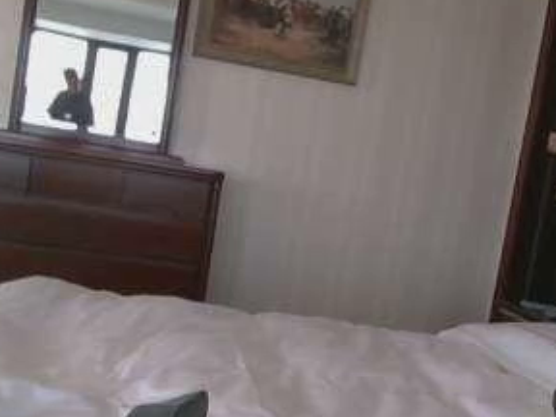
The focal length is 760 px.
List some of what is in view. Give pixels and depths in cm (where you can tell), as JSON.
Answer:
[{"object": "framed painting", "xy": [284, 2], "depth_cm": 363.9}, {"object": "mirror", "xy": [105, 31]}, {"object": "dark dresser", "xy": [64, 213], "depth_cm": 310.6}]

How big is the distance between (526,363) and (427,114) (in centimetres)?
237.2

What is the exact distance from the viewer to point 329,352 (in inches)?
56.02

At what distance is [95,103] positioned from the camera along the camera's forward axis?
3.521 m

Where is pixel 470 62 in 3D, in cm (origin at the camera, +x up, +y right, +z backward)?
(73.8, 97.6, -382.2)

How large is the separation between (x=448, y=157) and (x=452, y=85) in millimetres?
361

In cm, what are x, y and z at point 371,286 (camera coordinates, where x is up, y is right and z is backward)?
(-40.0, 48.0, -384.7)

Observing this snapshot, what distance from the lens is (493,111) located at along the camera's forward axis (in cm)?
386.5

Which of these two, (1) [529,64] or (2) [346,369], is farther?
(1) [529,64]

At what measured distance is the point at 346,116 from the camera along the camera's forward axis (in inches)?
147.59

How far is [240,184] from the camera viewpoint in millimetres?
3697

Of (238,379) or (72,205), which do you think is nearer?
(238,379)

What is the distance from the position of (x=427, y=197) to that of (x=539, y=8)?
1137mm

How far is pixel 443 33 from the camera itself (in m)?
3.786

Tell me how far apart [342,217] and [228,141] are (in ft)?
2.202

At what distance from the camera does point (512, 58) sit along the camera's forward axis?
3.857m

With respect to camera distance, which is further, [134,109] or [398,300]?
[398,300]

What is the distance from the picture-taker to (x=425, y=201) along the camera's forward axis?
3.852 m
